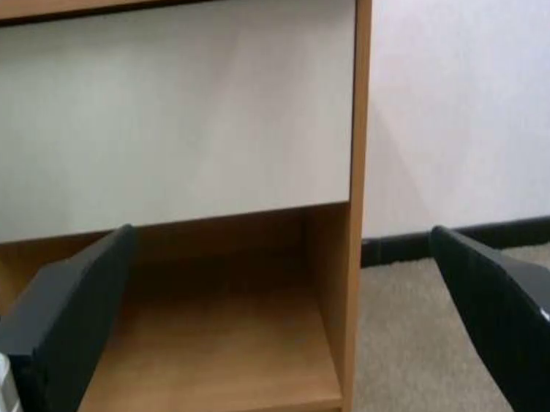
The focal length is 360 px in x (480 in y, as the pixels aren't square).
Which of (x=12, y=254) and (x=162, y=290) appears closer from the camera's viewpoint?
(x=12, y=254)

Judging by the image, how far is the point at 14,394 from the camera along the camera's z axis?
0.204 feet

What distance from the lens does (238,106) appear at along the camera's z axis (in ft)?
1.030

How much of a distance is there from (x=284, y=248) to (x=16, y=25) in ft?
1.663

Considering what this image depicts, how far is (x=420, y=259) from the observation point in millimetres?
780

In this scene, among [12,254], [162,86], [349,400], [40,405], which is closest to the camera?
[40,405]

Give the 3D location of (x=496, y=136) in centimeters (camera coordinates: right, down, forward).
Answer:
(42.2, -9.8, 71.7)

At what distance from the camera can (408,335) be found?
63.0 centimetres

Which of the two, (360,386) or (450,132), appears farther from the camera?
(450,132)

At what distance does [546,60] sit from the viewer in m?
0.678

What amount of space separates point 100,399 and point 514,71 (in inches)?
31.19

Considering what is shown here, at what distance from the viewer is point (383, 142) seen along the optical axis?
2.280ft

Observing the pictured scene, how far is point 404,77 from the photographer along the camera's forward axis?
658 millimetres

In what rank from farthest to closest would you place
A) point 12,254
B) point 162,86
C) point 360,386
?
point 360,386 → point 12,254 → point 162,86

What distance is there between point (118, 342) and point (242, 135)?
0.357 meters

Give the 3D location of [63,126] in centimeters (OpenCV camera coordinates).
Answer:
(-18.4, -5.2, 29.9)

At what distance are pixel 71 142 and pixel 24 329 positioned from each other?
0.273 m

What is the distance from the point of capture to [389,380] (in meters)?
0.560

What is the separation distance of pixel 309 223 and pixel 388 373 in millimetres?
219

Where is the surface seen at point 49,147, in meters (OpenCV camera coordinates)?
(-0.200, -0.039, 0.303)

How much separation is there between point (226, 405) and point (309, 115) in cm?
29.6

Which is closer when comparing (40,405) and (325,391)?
(40,405)

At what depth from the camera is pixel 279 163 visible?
33.8 centimetres
